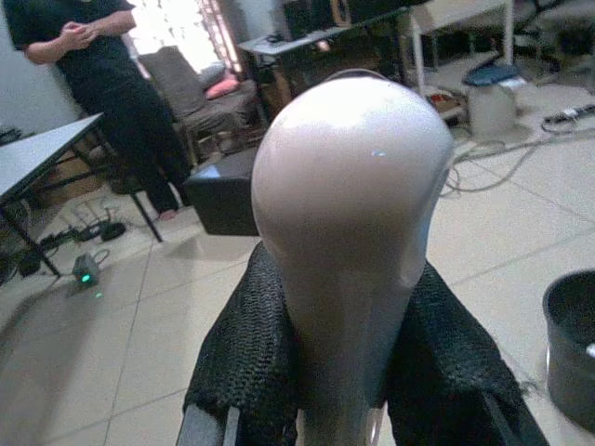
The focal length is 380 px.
* **the spot at pixel (x=551, y=335) vs the spot at pixel (x=362, y=427) nearer:** The spot at pixel (x=362, y=427).
* **depth to the spot at pixel (x=356, y=420):** 7.5 cm.
* **estimated 3D distance, the spot at pixel (x=265, y=291) to the spot at pixel (x=362, y=427):** 3.8 cm.
